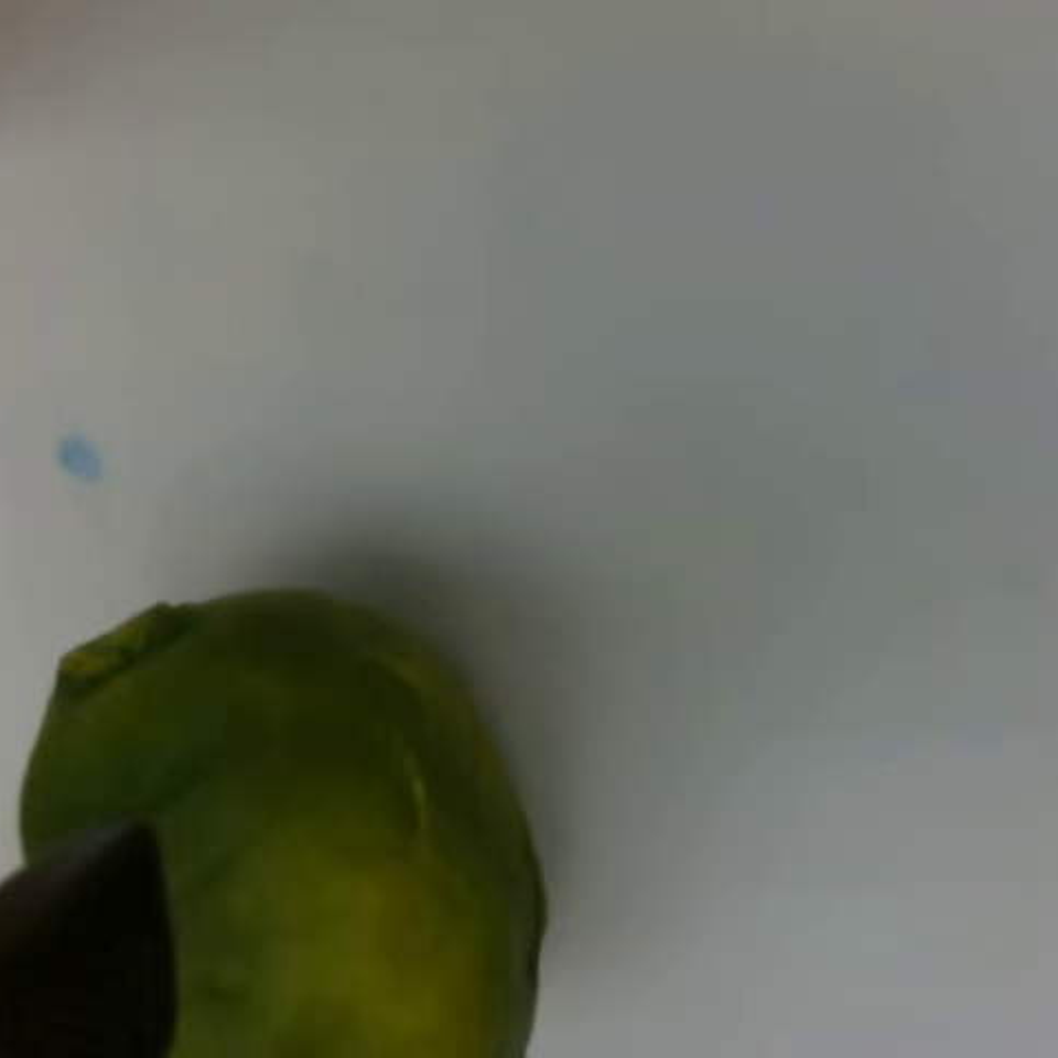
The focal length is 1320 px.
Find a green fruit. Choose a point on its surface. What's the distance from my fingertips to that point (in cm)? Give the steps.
Where the fingertips would meet: pixel (664, 879), depth ≈ 12.0 cm
Green fruit: pixel (309, 761), depth ≈ 17.0 cm
Forward = object depth − fingertip depth = 17.0 − 12.0 = 5.0 cm
Right of the fingertips ≈ -4.3 cm
Down from the fingertips ≈ -0.2 cm
Distance = √(forward² + right² + down²) = √(5.0² + (-4.3)² + (-0.2)²) = 6.6 cm
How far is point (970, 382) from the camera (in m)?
0.215
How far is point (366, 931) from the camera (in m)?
0.168
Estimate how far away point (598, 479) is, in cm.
21.8
